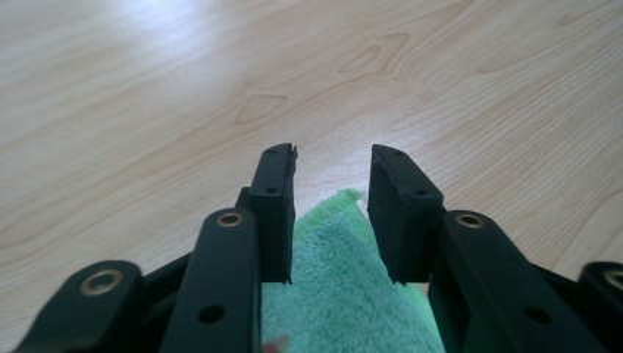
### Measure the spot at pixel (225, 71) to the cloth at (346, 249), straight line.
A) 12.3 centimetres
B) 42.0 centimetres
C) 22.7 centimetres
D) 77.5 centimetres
A) 12.3 centimetres

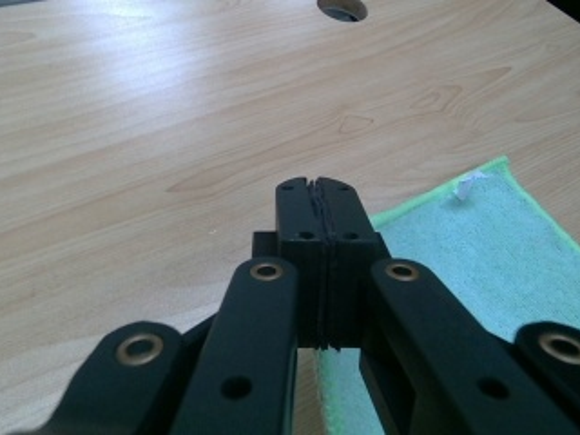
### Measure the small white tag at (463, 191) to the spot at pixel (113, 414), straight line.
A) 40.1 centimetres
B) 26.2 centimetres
B) 26.2 centimetres

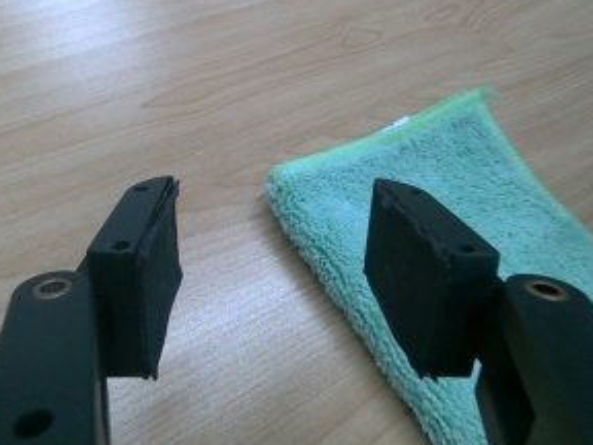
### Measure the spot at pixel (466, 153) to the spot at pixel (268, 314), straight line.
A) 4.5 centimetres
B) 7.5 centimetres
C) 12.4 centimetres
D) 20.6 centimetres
C) 12.4 centimetres

